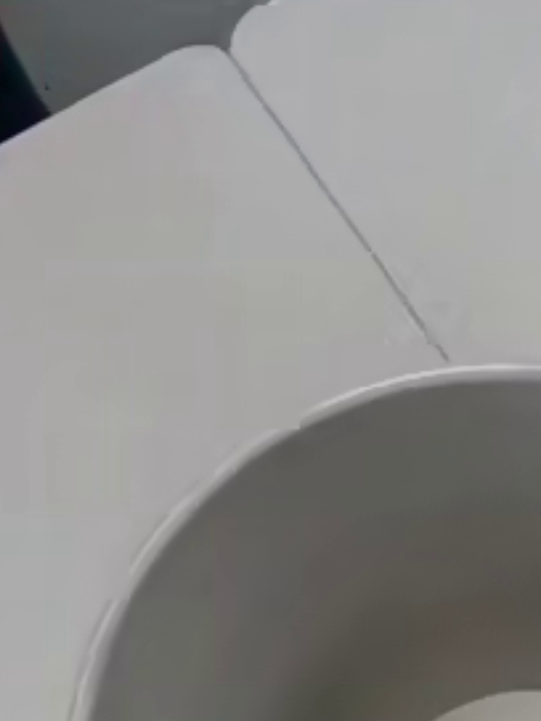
- Find the distance between the surface at column 460, row 316 and the camera. (Unit: inches) Digits only.
= 23.0
- Find the distance between the surface at column 462, row 526 and the camera. (Unit: inches) Digits only.
= 13.7
- Find the distance between the surface at column 322, row 128 and the camera. (Unit: inches) Digits only.
= 27.6
- Find the distance between the surface at column 351, row 136 and the camera. (Unit: inches) Digits only.
= 27.1
- Find the distance between the surface at column 457, row 536 and the camera. (Unit: inches) Digits only.
= 13.8
- Find the distance between the surface at column 38, row 290 and the camera. (Unit: inches) Digits only.
= 27.3
